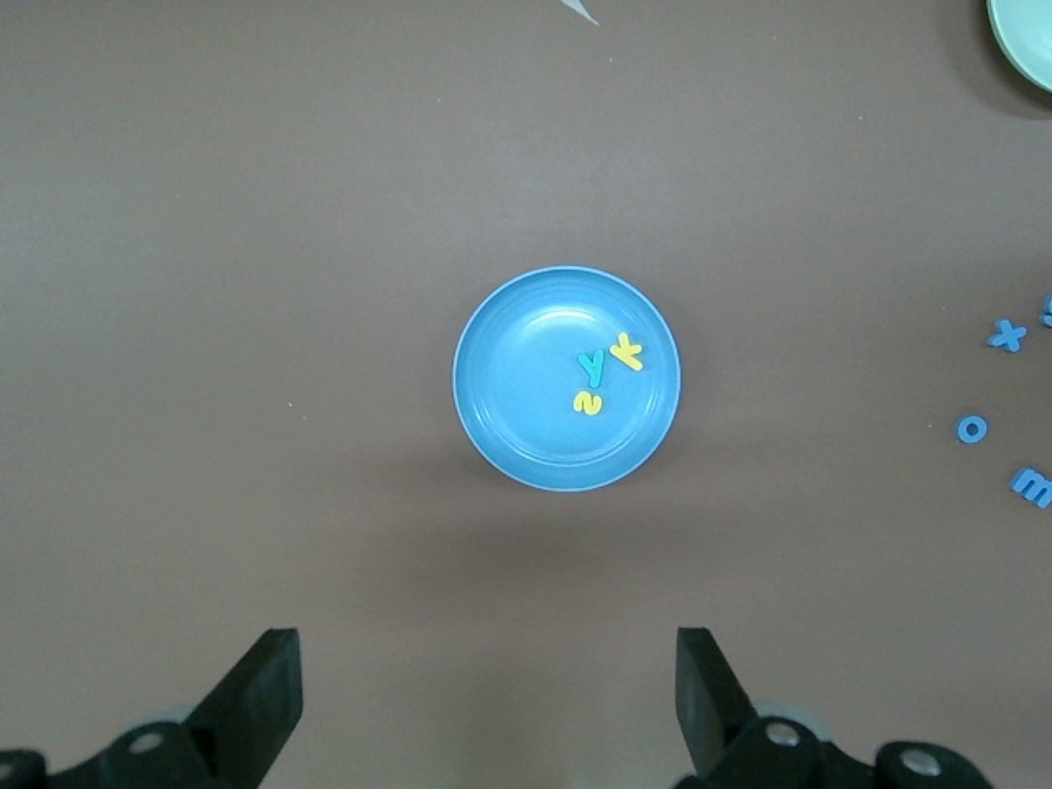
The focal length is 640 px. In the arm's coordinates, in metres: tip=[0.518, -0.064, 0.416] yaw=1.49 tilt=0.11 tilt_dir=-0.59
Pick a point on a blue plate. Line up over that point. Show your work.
Blue plate: at (564, 403)
Spot straight below the gripper: (545, 384)
Error right in the picture ≈ 0.017 m
Error up in the picture ≈ -0.018 m
Picture right, in the arm's axes = (cos(yaw), sin(yaw)) = (cos(1.49), sin(1.49)) = (0.081, 0.997)
Picture up, in the arm's axes = (-sin(yaw), cos(yaw)) = (-0.997, 0.081)
Move = error right × picture right + error up × picture up = 0.017 × (0.081, 0.997) + (-0.018) × (-0.997, 0.081) = (0.019, 0.015) m
Goal = tip + move = (0.518, -0.064) + (0.019, 0.015) = (0.537, -0.049) m
Distance to move = √(0.019² + 0.015²) = 0.024 m
Already lined up (within 0.02 m)? 0.024 ≥ 0.02, so no
